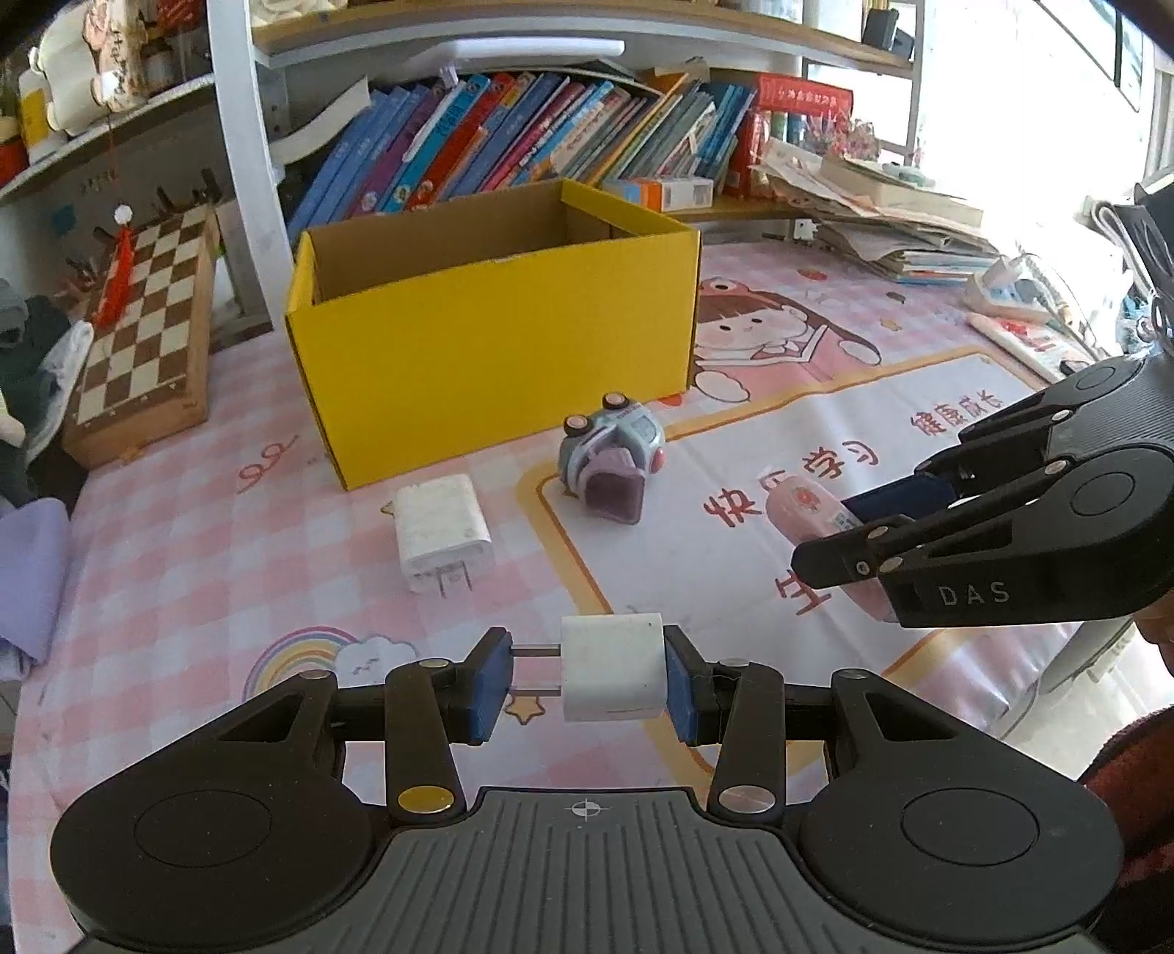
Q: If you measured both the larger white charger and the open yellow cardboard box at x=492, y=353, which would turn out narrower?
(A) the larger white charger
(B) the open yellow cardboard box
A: (A)
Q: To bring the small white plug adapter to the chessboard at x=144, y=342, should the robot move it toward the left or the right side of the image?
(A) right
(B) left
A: (B)
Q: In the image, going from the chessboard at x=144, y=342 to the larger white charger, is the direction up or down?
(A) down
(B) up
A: (A)
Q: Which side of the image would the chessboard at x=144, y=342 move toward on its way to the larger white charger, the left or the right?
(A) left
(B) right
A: (B)
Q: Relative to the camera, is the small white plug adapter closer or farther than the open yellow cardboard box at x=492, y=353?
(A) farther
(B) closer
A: (B)
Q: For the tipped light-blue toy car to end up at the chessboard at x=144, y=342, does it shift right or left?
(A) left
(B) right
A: (A)
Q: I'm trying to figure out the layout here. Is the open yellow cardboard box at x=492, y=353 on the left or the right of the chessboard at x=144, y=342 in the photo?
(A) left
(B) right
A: (B)
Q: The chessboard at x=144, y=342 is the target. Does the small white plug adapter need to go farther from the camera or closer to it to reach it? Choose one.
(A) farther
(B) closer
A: (A)
